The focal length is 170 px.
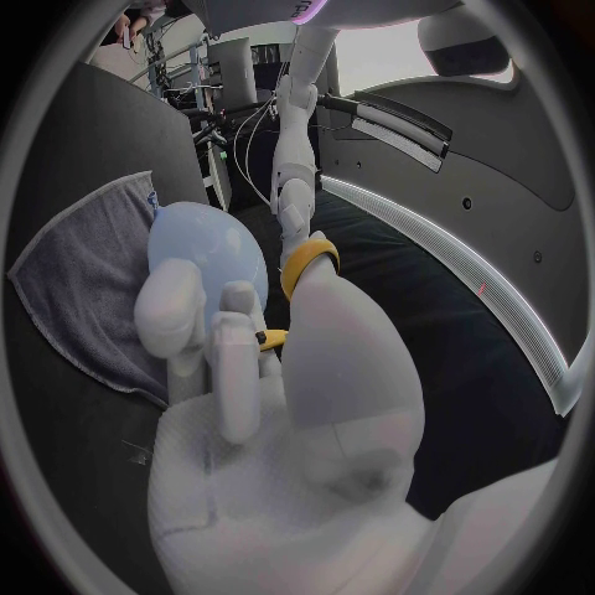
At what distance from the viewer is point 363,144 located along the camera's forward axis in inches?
60.30

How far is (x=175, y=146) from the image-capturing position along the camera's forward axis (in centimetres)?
34.1

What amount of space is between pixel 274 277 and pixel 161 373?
3.589ft

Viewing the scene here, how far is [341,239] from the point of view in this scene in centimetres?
150.7

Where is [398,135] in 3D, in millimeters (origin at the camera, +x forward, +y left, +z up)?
(408, -366, 452)

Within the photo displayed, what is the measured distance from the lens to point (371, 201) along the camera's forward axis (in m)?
1.73

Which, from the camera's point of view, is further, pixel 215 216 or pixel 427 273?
pixel 427 273

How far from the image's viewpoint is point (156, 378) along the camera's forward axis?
0.17 m

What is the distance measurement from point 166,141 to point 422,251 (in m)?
1.84

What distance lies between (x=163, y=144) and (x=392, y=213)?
6.238 ft

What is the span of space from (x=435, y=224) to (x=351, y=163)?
1244 millimetres

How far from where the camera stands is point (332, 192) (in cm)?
236.5

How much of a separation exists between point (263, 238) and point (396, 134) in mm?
1441

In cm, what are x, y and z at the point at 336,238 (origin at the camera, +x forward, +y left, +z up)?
(152.3, -41.1, 45.0)

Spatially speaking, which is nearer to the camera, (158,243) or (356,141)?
(158,243)

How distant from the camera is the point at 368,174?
163.8cm

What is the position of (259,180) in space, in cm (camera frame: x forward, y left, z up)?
(224.6, 50.1, 140.6)

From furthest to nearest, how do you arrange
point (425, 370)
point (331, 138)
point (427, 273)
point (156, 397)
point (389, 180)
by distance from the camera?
point (331, 138)
point (389, 180)
point (427, 273)
point (425, 370)
point (156, 397)

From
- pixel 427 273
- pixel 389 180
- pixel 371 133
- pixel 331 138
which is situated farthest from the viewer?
pixel 331 138

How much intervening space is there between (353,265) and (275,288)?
0.62 metres

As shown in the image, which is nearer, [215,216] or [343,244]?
[215,216]

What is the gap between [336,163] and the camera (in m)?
2.08

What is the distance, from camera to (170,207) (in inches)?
7.15
